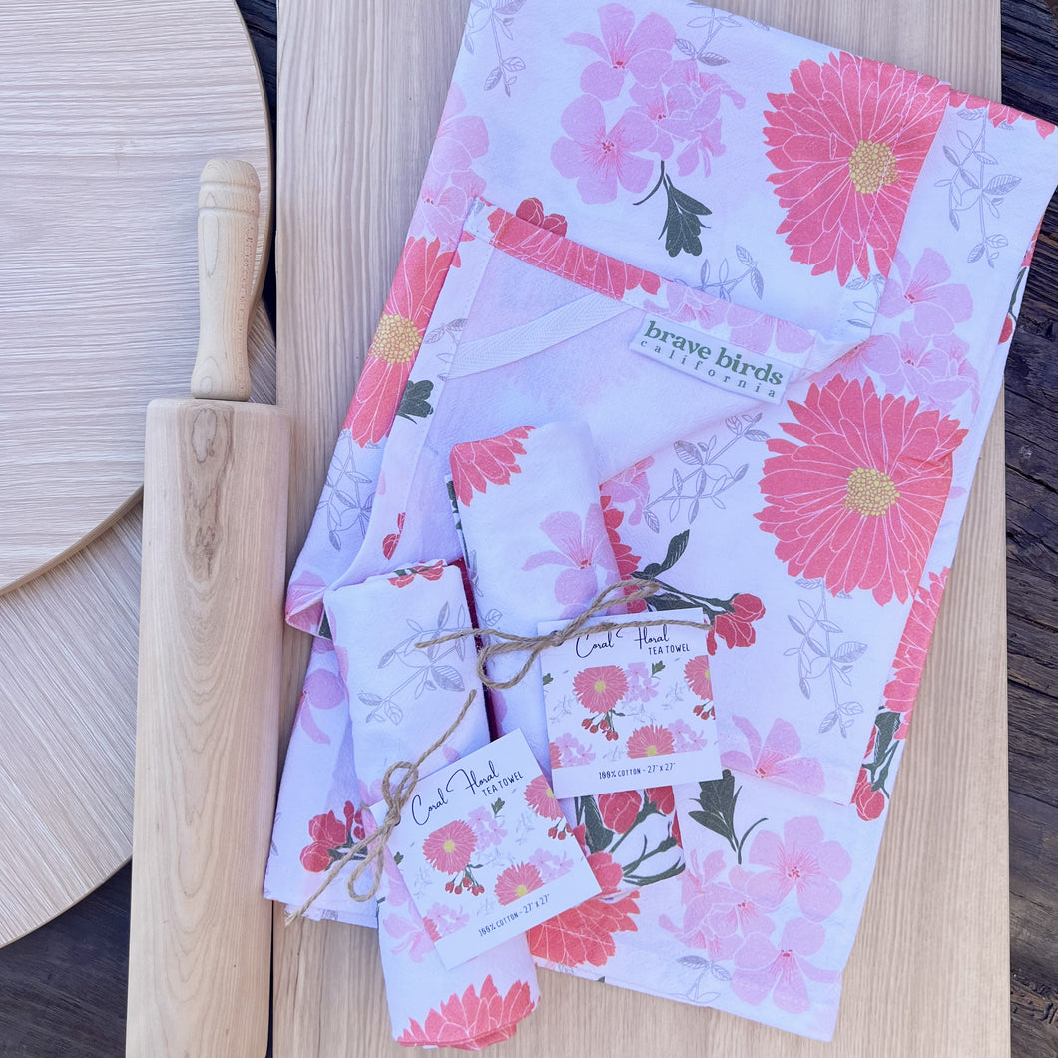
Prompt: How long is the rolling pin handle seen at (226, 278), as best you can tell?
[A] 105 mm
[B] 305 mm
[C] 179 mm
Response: A

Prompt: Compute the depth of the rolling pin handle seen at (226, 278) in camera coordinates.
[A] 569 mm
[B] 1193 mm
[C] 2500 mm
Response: A

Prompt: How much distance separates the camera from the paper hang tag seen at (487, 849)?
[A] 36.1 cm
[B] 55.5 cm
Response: B

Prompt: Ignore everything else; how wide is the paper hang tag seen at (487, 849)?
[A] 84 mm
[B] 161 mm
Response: A

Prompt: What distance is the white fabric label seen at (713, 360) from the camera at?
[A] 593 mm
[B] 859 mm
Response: A

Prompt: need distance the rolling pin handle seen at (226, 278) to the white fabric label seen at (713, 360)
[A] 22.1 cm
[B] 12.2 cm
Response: A

